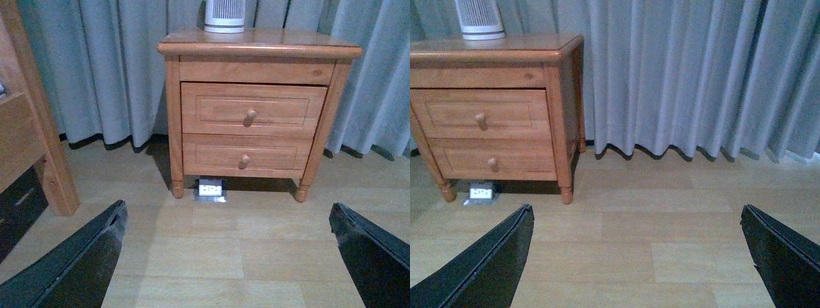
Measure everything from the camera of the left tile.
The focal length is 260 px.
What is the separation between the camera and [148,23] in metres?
0.840

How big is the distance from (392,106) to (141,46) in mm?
945

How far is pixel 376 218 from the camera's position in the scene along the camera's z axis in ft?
2.696

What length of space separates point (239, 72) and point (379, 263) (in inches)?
23.29

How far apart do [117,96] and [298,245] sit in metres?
0.807

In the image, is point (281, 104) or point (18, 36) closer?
point (18, 36)

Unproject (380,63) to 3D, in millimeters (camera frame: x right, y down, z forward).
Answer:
(603, -324, 871)

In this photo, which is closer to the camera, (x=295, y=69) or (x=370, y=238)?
(x=370, y=238)

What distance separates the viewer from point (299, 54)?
58.2cm

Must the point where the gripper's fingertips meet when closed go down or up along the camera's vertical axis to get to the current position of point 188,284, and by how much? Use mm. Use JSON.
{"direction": "down", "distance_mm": 287}

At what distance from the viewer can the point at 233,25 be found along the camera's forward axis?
69.0cm

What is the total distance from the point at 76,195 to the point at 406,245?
0.876 meters

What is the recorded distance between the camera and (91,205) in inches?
33.29

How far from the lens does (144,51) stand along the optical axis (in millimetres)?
872

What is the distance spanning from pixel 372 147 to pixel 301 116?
2.484 feet

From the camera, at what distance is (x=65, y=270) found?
0.214 ft

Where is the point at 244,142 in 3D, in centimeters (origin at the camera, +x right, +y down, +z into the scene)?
(11.3, -4.2, 72.1)

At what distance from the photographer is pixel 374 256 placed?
78mm

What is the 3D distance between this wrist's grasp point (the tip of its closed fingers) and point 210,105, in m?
0.588

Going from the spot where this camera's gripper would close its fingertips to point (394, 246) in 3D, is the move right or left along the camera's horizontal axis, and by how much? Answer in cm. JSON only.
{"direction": "right", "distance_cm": 4.6}

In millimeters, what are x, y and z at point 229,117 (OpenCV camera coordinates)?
(66, -106, 684)

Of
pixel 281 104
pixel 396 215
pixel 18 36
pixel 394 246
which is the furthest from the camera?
pixel 396 215

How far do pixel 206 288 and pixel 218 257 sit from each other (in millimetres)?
92

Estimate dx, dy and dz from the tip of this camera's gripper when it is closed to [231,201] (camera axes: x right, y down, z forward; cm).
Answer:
(8.3, 12.9, 77.3)

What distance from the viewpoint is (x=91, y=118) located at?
3.453 ft

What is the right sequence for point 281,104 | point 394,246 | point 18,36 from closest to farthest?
point 394,246, point 18,36, point 281,104
